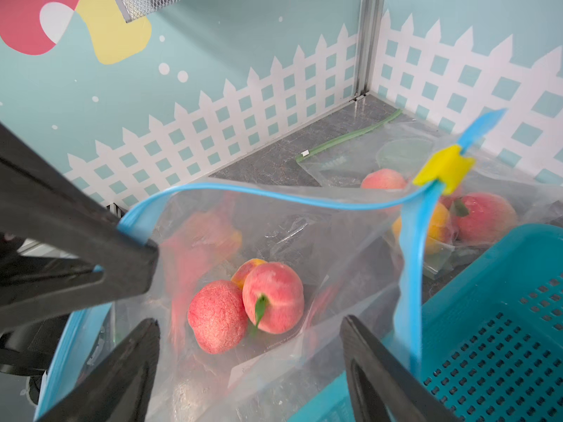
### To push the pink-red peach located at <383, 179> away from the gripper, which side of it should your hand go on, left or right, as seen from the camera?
Left.

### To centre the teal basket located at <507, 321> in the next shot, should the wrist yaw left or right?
Right.

